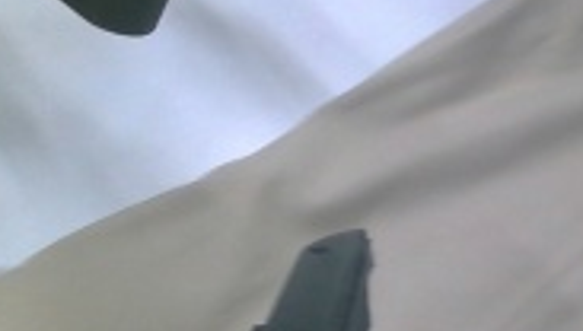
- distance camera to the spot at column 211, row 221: 20.2cm
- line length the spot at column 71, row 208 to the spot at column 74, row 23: 8.9cm
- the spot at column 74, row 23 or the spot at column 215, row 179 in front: the spot at column 215, row 179
